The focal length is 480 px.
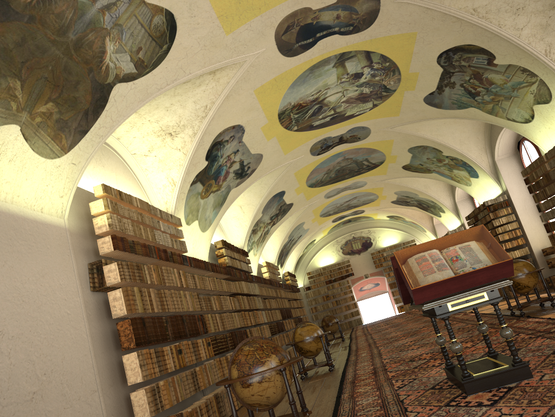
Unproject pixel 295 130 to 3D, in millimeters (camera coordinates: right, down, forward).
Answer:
(596, -2866, 15761)

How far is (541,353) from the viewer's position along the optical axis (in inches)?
274

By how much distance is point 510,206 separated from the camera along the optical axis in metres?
19.0

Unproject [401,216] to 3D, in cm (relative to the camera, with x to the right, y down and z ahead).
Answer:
(899, -9, 3473)

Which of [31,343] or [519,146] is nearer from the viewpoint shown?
[31,343]

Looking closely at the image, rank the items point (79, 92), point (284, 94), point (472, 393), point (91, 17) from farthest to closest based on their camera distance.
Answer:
point (284, 94) > point (79, 92) > point (91, 17) > point (472, 393)

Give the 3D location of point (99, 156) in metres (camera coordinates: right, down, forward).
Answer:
(-3.87, -1.35, 10.45)

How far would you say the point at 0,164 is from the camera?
663 cm

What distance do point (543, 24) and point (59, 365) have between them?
39.7 ft

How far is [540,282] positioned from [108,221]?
15.8 metres

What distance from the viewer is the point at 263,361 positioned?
21.0ft

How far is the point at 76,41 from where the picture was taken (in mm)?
7108

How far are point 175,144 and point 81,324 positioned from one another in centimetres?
560

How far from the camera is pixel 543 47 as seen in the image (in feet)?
37.4

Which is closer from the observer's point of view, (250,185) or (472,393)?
(472,393)

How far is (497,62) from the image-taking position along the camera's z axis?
12393 millimetres

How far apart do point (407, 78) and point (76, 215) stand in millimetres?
9967

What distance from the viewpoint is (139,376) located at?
7.91 metres

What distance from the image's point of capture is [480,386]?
19.1 feet

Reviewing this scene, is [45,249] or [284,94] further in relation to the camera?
[284,94]

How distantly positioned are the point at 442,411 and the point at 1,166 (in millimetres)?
6512

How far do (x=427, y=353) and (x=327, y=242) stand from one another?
27.0m

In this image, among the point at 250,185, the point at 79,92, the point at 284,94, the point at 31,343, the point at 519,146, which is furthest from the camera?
the point at 519,146
